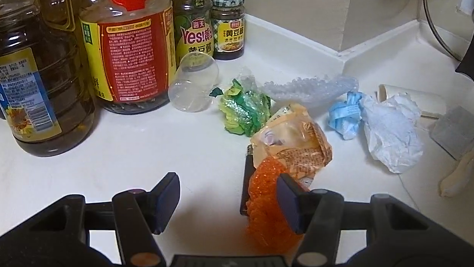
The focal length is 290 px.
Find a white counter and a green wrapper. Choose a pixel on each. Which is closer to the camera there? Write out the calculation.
White counter: pixel (45, 180), depth ~ 24.6 cm
Green wrapper: pixel (244, 107), depth ~ 29.4 cm
Depths: 24.6 < 29.4
Closer to the camera: white counter
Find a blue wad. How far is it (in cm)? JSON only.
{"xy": [345, 116], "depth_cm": 28.3}
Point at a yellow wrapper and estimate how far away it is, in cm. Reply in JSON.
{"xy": [294, 143], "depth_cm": 23.9}
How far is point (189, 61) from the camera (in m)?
0.359
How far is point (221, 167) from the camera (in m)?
0.277
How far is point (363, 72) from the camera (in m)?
0.421
